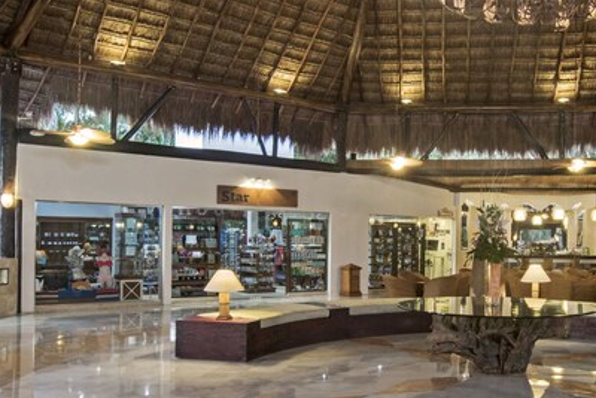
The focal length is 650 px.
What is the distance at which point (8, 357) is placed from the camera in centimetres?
835

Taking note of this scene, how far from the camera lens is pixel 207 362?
7757 mm

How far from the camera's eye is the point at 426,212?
1707 cm

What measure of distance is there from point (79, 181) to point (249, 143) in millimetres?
3695

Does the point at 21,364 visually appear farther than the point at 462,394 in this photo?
Yes

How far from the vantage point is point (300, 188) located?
1537 cm

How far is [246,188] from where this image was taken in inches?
584

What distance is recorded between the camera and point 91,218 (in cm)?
1404

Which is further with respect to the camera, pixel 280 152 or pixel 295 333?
pixel 280 152

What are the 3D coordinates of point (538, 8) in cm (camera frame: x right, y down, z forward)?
(237, -186, 623)

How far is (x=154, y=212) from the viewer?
47.6ft

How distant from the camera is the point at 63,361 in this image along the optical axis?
8014mm

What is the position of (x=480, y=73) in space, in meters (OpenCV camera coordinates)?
(4.18, -2.81, 14.50)

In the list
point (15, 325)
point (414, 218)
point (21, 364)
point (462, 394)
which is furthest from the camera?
point (414, 218)

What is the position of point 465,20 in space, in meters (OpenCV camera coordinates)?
(3.60, -3.75, 13.67)

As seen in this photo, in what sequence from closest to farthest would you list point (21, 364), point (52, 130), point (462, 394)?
point (462, 394), point (21, 364), point (52, 130)

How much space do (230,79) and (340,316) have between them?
673 cm

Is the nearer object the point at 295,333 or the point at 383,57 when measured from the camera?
the point at 295,333

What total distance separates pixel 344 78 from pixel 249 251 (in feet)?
15.2

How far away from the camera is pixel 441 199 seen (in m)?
17.5

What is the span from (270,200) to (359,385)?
8779 millimetres

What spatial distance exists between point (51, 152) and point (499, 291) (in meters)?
9.12

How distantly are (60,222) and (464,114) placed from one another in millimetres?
8963
